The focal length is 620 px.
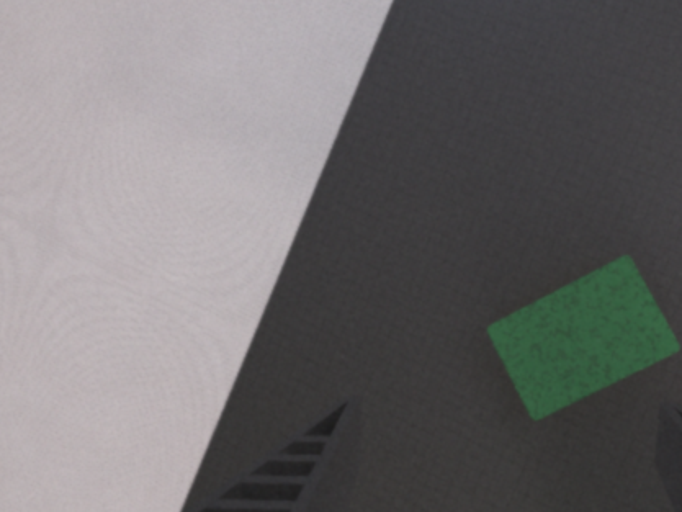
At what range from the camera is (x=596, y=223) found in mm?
425

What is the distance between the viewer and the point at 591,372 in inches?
15.26

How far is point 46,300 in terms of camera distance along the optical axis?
5.081 feet

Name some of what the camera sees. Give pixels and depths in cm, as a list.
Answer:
- sponge [583,337]: 39.1 cm

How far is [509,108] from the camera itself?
45.5 cm

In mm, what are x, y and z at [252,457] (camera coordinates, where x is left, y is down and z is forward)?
(65, 160, 523)

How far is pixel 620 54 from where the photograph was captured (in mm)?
423

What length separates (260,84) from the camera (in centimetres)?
136.9

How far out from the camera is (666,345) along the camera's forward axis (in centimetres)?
36.9

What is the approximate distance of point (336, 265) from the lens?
50.4 centimetres
